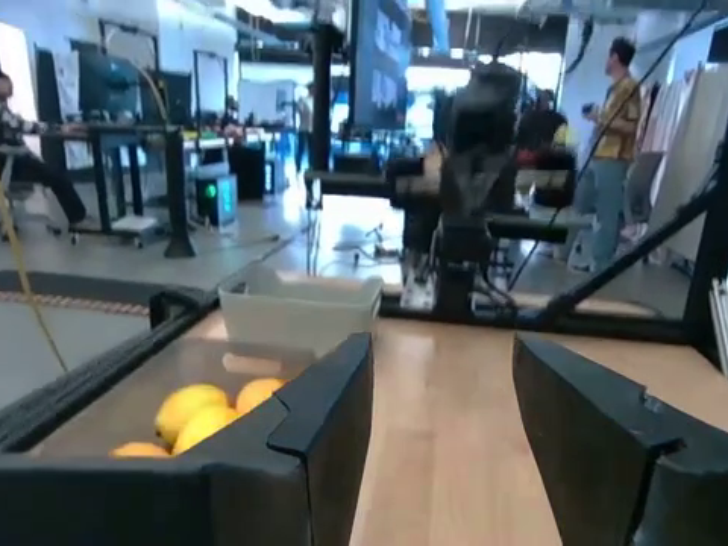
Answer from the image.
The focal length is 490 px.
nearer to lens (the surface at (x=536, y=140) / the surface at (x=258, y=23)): the surface at (x=536, y=140)
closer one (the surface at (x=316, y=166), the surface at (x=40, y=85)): the surface at (x=316, y=166)
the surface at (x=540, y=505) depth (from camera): 0.39m
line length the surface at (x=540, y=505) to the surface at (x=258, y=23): 5.48m
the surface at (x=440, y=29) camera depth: 4.52m
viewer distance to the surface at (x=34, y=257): 3.91m
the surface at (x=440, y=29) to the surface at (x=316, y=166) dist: 3.80m
